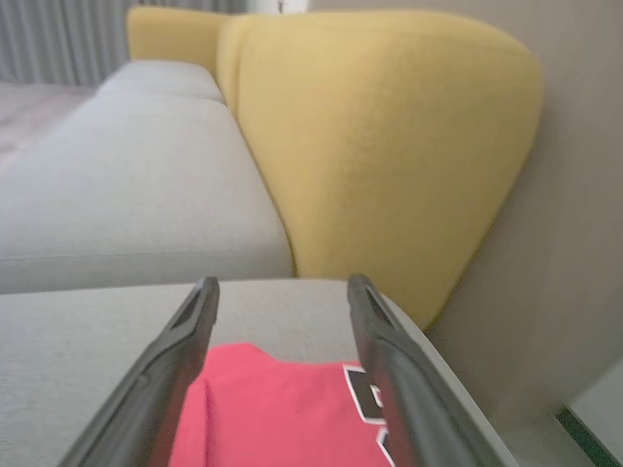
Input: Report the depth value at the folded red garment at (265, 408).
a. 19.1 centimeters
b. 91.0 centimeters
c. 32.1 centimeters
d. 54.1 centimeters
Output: a.
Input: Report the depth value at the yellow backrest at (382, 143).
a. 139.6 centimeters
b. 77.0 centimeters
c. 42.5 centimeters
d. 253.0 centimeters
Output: c.
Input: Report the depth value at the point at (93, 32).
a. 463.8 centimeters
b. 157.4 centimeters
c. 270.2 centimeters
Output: c.
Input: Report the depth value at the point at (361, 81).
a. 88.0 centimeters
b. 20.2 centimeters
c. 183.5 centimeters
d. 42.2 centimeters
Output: d.
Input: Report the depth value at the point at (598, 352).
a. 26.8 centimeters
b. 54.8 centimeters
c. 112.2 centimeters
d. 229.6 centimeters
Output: b.
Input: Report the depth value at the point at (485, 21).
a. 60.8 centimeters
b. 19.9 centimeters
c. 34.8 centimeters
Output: a.
